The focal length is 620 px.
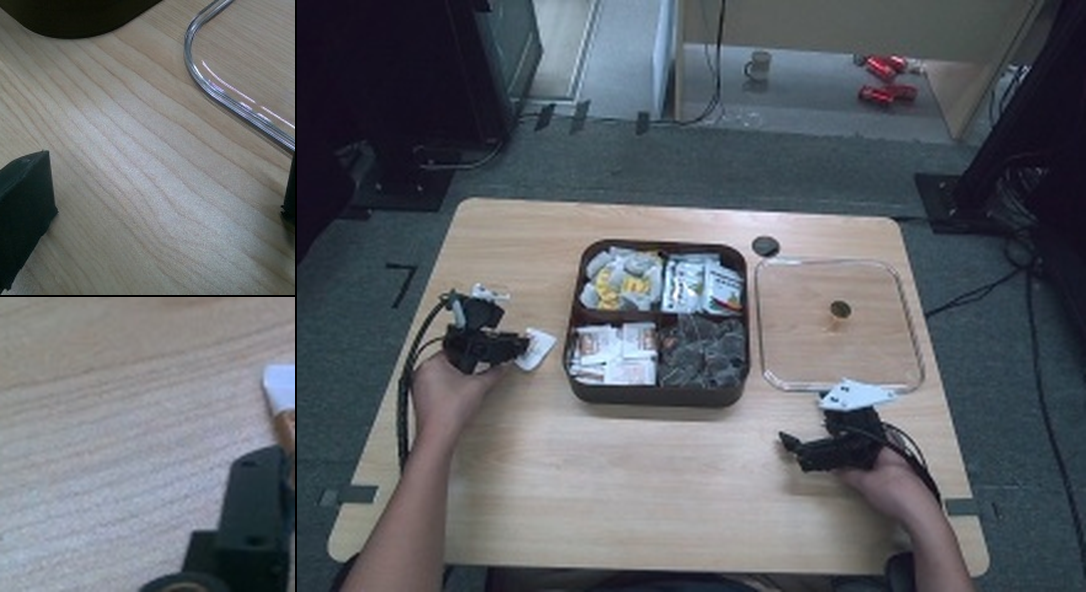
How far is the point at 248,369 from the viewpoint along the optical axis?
13.0 cm

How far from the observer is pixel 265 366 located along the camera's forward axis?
12.9 cm

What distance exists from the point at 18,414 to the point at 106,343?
0.023 meters

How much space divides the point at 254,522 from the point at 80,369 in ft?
0.225

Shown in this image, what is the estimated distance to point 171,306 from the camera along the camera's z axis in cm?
13.6

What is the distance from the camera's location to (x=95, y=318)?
0.138m

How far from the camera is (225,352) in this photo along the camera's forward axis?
0.131 metres

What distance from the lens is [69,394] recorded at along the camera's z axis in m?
0.133

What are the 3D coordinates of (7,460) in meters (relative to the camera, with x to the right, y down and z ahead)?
(-0.027, 0.003, 0.131)

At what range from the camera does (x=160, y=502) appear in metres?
0.124

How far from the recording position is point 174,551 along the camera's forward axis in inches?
4.73

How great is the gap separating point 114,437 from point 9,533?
0.089ft

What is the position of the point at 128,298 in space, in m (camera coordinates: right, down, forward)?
(-0.003, -0.031, 0.138)

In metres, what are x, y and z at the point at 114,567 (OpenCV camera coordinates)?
(-0.006, 0.024, 0.121)

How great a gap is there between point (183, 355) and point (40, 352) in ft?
0.096

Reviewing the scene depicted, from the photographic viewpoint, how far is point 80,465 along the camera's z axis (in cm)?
12.8

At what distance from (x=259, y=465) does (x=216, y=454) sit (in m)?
0.034

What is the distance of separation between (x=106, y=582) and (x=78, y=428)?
3.2 centimetres
